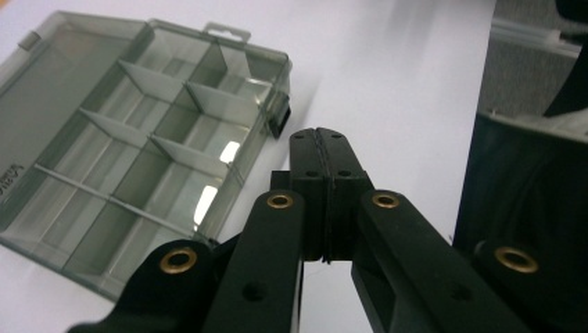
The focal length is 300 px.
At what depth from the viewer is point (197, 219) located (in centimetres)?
22.3

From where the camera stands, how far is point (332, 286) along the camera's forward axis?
0.200 meters

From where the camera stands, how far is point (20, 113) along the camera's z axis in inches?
10.62

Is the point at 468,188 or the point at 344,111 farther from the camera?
the point at 468,188

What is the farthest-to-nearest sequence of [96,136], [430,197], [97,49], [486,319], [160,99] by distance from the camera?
1. [97,49]
2. [160,99]
3. [96,136]
4. [430,197]
5. [486,319]

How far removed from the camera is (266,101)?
21.6cm

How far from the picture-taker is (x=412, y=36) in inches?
11.24

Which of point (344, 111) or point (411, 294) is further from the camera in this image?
point (344, 111)

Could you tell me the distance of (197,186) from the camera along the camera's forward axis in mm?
233

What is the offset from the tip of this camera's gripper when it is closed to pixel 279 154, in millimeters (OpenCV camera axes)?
(-17, -5, 135)

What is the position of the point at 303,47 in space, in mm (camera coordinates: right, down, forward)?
(8, -114, 287)

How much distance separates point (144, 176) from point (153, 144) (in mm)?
24

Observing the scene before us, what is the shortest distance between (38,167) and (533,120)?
461mm

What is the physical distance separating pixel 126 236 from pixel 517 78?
4.674 ft

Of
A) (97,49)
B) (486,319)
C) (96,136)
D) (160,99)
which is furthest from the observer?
(97,49)

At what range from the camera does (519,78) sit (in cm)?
116.1

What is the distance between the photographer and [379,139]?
243 millimetres

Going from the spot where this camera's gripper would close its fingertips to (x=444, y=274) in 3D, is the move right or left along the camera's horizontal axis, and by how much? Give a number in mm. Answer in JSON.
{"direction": "right", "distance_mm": 22}

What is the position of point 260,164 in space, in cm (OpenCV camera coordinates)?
(-2.7, -0.2, 24.0)

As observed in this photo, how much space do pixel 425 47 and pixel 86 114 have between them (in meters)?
0.291

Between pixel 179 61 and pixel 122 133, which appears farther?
pixel 179 61

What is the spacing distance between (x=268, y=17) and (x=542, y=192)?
29.9 cm

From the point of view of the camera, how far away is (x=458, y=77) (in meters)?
0.264

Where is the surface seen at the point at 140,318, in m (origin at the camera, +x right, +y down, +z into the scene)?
(-0.024, 0.024, 0.046)

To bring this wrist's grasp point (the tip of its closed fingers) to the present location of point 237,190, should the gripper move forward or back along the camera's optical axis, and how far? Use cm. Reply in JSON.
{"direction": "forward", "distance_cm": 11.5}

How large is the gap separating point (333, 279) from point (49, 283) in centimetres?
20.0

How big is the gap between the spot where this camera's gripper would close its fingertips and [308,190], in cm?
2.4
